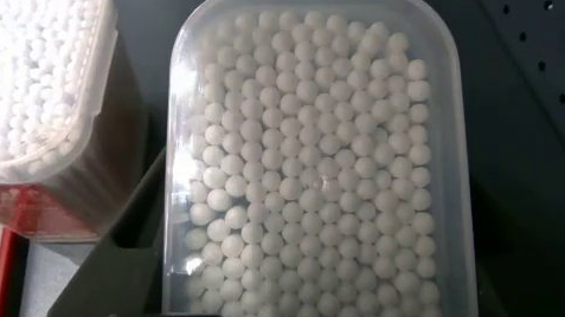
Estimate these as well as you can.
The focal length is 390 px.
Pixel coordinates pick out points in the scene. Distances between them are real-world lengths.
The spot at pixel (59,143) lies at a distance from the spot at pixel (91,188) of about 3 cm.
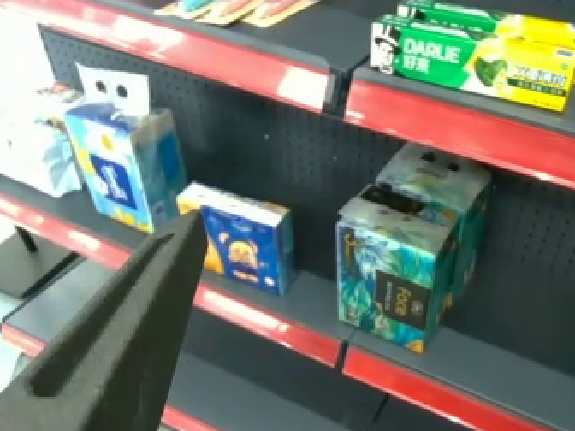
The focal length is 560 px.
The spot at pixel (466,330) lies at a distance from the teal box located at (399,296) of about 15 cm.
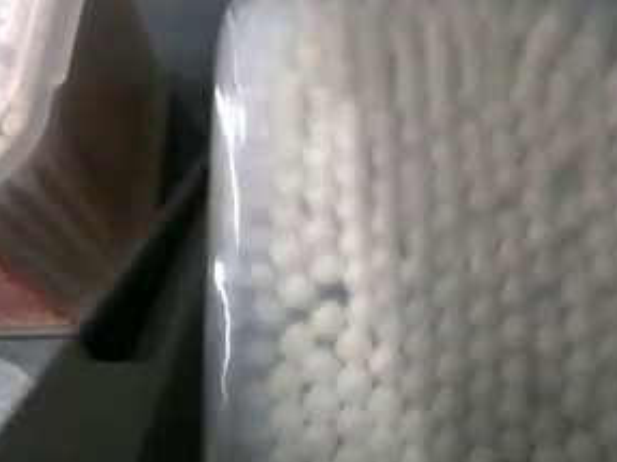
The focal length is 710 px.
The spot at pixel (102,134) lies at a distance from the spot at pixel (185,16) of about 10 cm.
